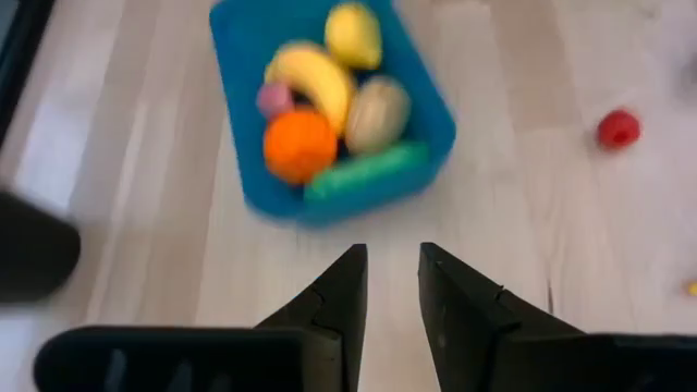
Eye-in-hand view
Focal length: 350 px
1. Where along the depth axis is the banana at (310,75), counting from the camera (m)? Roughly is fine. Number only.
0.26
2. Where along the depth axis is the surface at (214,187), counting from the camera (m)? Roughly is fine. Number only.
0.28
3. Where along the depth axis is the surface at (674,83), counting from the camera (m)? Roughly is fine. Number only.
0.24
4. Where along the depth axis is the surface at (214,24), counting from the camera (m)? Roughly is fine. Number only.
0.25
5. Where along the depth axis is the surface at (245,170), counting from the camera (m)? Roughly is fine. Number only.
0.21
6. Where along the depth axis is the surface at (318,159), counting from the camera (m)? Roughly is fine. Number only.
0.23
